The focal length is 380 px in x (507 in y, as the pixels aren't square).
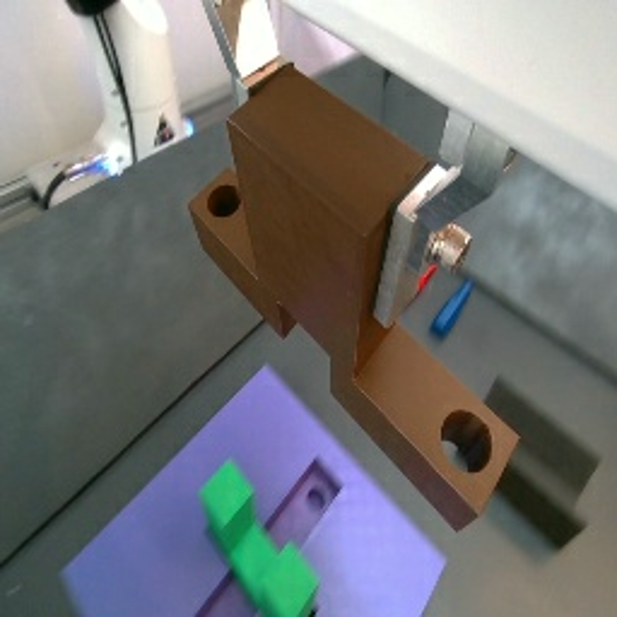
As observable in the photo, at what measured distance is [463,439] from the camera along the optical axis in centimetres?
18.3

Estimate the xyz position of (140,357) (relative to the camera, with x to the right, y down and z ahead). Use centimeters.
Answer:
(-18.4, 4.0, 43.2)

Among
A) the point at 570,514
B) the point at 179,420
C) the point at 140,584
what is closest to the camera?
the point at 140,584

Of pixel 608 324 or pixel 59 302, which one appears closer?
pixel 59 302

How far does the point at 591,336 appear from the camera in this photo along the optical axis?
0.52 metres

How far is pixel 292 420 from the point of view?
0.39 meters

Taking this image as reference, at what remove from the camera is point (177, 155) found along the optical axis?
0.46 metres

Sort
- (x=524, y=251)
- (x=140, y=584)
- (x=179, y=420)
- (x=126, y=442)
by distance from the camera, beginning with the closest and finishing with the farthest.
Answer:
(x=140, y=584), (x=126, y=442), (x=179, y=420), (x=524, y=251)

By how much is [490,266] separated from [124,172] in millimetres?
530

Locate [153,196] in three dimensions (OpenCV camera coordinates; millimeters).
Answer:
(-174, -101, 441)

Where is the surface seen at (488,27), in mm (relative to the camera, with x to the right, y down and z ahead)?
(30, -35, 61)

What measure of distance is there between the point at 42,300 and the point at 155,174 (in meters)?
0.16

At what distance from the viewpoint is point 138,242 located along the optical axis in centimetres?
43.2

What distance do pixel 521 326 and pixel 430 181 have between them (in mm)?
530

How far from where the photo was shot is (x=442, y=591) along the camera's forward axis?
36.3 centimetres

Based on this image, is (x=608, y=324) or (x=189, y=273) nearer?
(x=189, y=273)

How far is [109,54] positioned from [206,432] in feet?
1.31

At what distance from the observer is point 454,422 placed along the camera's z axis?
17.6 centimetres

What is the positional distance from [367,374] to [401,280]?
0.186 ft

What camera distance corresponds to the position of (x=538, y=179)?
570 millimetres

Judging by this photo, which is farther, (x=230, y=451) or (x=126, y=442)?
(x=126, y=442)

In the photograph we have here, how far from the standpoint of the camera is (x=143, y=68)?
1.701ft

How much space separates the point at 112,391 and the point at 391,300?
0.38m
